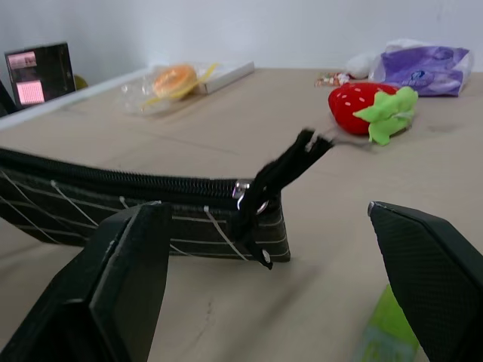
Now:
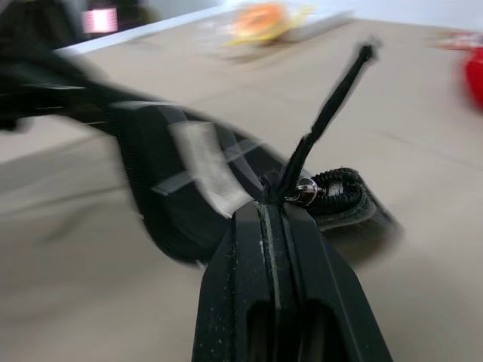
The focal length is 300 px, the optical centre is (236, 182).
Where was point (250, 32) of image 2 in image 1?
[164, 90]
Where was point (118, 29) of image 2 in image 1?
[44, 100]
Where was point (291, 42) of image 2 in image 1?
[202, 95]
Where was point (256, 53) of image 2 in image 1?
[172, 108]
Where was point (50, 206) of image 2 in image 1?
out of view
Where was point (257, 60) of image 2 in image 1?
[173, 114]
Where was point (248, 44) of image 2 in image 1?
[165, 101]
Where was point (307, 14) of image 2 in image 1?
[212, 70]
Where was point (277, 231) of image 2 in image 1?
on the gripper
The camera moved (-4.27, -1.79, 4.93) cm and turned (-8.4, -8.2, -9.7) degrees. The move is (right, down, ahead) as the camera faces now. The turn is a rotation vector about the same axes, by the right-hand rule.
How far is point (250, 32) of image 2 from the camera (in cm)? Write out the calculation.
In image 1: (164, 90)
Lens distortion: small
Without the rotation = (164, 90) rotated by (8.4, 8.2, 9.7) degrees = (226, 34)
Disparity in x = 226 - 250 = -24 px
Pixels from centre = 226 - 236 = -10 px
Depth = (focal length * move right - pixels from centre * move ahead) / disparity = (300 * (-4.27) - (-10) * 4.93) / (-24) = (-1281 - (-49.3)) / (-24) = -1231.7 / (-24) = 51.3 cm
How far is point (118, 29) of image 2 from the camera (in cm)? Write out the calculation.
In image 1: (44, 100)
Lens distortion: small
Without the rotation = (44, 100) rotated by (8.4, 8.2, 9.7) degrees = (110, 31)
Disparity in x = 110 - 118 = -8 px, too small to triangulate
Depth by eye ~ 99.5 cm
